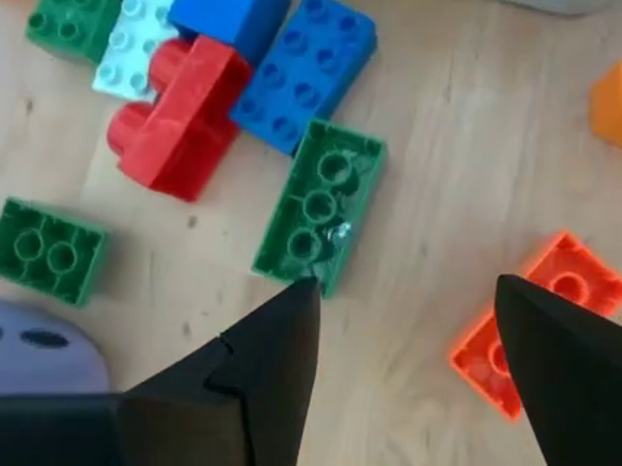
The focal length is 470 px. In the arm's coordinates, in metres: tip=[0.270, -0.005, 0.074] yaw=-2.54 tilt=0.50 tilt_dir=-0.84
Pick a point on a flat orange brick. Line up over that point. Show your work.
Flat orange brick: at (593, 281)
Going straight down, the gripper lands at: (402, 284)
Offset right in the image ≈ 0.067 m
Offset up in the image ≈ 0.001 m
Image right, in the arm's axes = (cos(yaw), sin(yaw)) = (cos(-2.54), sin(-2.54)) = (-0.824, -0.566)
Image up, in the arm's axes = (-sin(yaw), cos(yaw)) = (0.566, -0.824)
Move = offset right × image right + offset up × image up = 0.067 × (-0.824, -0.566) + 0.001 × (0.566, -0.824) = (-0.055, -0.039) m
Target = tip + move = (0.270, -0.005) + (-0.055, -0.039) = (0.215, -0.044) m
Length of the move = √((-0.055)² + (-0.039)²) = 0.067 m
Lined up before the move (within 0.02 m)? 0.067 ≥ 0.02, so no
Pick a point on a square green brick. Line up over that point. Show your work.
Square green brick: at (44, 249)
Going straight down, the gripper lands at: (402, 284)
Offset right in the image ≈ -0.143 m
Offset up in the image ≈ 0.014 m
Image right, in the arm's axes = (cos(yaw), sin(yaw)) = (cos(-2.54), sin(-2.54)) = (-0.824, -0.566)
Image up, in the arm's axes = (-sin(yaw), cos(yaw)) = (0.566, -0.824)
Move = offset right × image right + offset up × image up = -0.143 × (-0.824, -0.566) + 0.014 × (0.566, -0.824) = (0.126, 0.069) m
Target = tip + move = (0.270, -0.005) + (0.126, 0.069) = (0.396, 0.064) m
Length of the move = √(0.126² + 0.069²) = 0.144 m
Lined up before the move (within 0.02 m)? 0.144 ≥ 0.02, so no
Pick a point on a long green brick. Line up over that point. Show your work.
Long green brick: at (322, 204)
Going straight down, the gripper lands at: (402, 284)
Offset right in the image ≈ -0.030 m
Offset up in the image ≈ 0.031 m
Image right, in the arm's axes = (cos(yaw), sin(yaw)) = (cos(-2.54), sin(-2.54)) = (-0.824, -0.566)
Image up, in the arm's axes = (-sin(yaw), cos(yaw)) = (0.566, -0.824)
Move = offset right × image right + offset up × image up = -0.030 × (-0.824, -0.566) + 0.031 × (0.566, -0.824) = (0.042, -0.009) m
Target = tip + move = (0.270, -0.005) + (0.042, -0.009) = (0.312, -0.014) m
Length of the move = √(0.042² + (-0.009)²) = 0.043 m
Lined up before the move (within 0.02 m)? 0.043 ≥ 0.02, so no
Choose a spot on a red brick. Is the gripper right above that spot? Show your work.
Red brick: at (182, 114)
Going straight down, the gripper lands at: (402, 284)
Offset right in the image ≈ -0.081 m
Offset up in the image ≈ 0.064 m
Image right, in the arm's axes = (cos(yaw), sin(yaw)) = (cos(-2.54), sin(-2.54)) = (-0.824, -0.566)
Image up, in the arm's axes = (-sin(yaw), cos(yaw)) = (0.566, -0.824)
Move = offset right × image right + offset up × image up = -0.081 × (-0.824, -0.566) + 0.064 × (0.566, -0.824) = (0.103, -0.007) m
Target = tip + move = (0.270, -0.005) + (0.103, -0.007) = (0.373, -0.012) m
Length of the move = √(0.103² + (-0.007)²) = 0.103 m
Lined up (within 0.02 m)? 0.103 ≥ 0.02, so no
